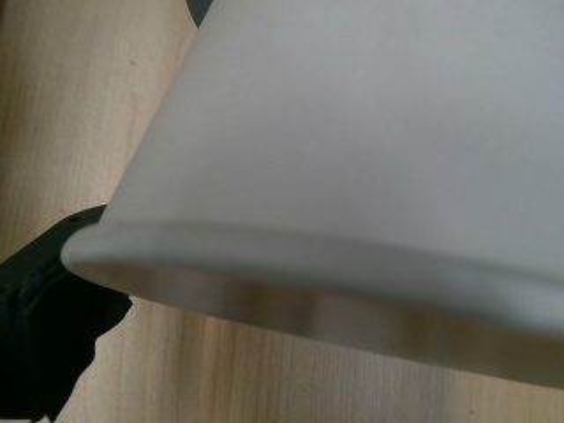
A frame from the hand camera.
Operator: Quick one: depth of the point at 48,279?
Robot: 61mm
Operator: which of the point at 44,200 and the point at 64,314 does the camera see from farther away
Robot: the point at 44,200
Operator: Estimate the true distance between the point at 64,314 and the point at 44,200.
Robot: 102mm
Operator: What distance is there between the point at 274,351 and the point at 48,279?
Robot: 109mm
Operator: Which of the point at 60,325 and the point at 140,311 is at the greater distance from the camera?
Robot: the point at 140,311
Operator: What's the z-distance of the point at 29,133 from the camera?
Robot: 148mm
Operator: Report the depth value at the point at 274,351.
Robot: 154mm
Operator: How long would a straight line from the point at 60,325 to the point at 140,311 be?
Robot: 88mm
